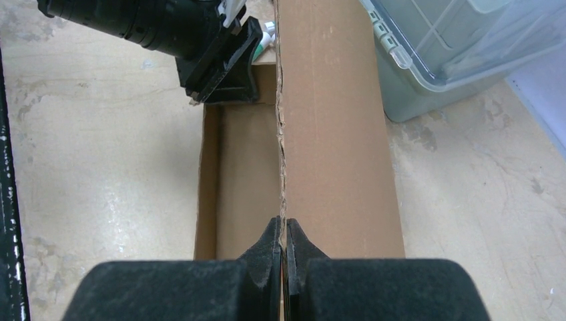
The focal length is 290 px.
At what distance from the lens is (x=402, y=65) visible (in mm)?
313

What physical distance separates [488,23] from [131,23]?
29.3 cm

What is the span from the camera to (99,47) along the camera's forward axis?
0.417 metres

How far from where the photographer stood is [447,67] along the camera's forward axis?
11.67 inches

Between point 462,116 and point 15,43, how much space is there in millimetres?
659

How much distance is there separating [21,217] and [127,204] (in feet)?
0.378

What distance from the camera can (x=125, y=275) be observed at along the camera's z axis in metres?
0.031

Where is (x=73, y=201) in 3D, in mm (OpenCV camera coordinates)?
(-254, 45, 339)

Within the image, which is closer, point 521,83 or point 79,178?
point 79,178

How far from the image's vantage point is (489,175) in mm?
401

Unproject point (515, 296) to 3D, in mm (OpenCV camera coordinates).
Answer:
(276, 161, 347)

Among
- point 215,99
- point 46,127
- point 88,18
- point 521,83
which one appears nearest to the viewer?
point 88,18

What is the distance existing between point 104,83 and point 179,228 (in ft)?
0.764

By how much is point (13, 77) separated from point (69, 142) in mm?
131

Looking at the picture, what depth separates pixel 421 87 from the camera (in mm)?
314

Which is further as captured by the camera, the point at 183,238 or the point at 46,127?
the point at 46,127

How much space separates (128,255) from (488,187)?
46.6 cm

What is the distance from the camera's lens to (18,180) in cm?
34.2

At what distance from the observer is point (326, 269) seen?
0.032m

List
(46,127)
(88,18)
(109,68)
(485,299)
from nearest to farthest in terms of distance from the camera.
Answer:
1. (88,18)
2. (485,299)
3. (46,127)
4. (109,68)

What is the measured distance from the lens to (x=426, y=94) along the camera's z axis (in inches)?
12.63

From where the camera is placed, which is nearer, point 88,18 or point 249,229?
point 88,18

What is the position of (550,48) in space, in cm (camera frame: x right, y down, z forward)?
(31.8, -13.9, 34.7)
